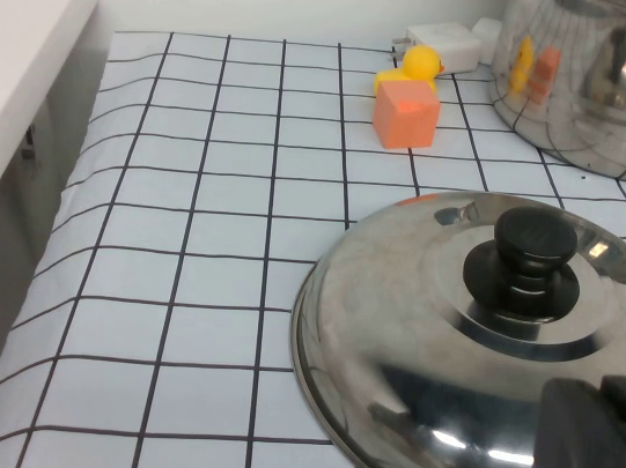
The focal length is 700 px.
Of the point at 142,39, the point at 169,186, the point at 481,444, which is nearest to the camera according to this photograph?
the point at 481,444

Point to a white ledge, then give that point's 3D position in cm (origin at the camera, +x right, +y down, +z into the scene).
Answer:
[13,83], at (-19.5, -9.8, 46.3)

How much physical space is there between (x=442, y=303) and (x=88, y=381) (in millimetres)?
167

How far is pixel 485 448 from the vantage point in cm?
27.2

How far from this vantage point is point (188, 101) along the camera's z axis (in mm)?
533

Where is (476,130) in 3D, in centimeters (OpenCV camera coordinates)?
(12.4, -7.9, 53.5)

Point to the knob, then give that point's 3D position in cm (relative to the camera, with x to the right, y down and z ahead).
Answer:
(530, 255), at (9.4, 1.0, 30.1)

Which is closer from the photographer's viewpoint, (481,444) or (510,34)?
(481,444)

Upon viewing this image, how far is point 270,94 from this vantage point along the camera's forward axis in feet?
1.809

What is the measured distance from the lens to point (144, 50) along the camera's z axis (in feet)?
1.945

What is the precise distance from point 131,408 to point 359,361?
105mm

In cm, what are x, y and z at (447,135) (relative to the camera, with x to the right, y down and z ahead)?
(10.0, -7.4, 52.5)

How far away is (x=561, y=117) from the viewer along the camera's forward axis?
0.483 metres

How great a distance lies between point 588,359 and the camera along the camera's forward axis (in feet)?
0.976

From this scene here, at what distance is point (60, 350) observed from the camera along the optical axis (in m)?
0.337

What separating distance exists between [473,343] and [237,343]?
4.62 inches

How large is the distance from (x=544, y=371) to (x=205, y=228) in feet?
0.699

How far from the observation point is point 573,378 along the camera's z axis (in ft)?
0.954

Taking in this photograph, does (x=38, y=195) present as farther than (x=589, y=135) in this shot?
Yes
